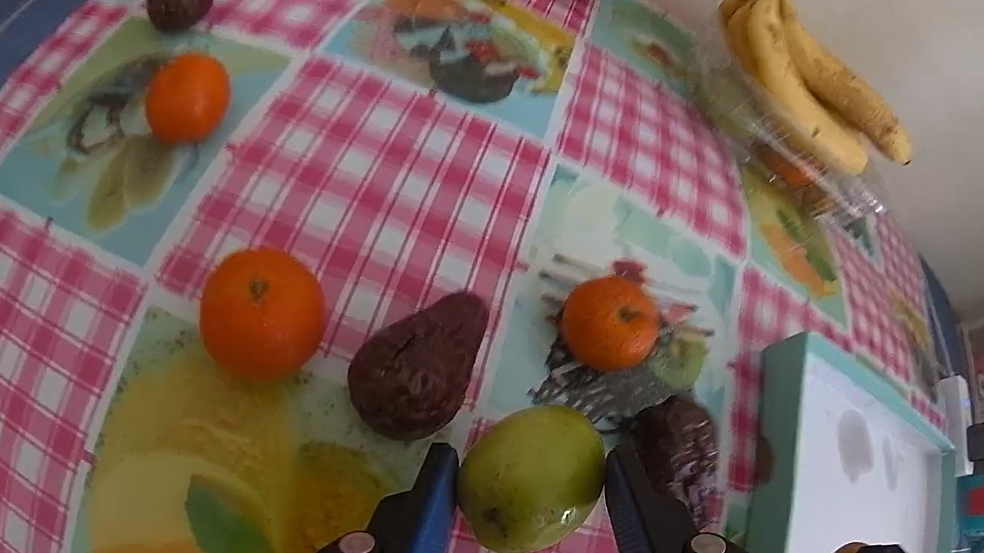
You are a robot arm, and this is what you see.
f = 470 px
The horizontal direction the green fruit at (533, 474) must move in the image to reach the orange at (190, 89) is left.
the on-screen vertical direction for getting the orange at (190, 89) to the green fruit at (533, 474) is down
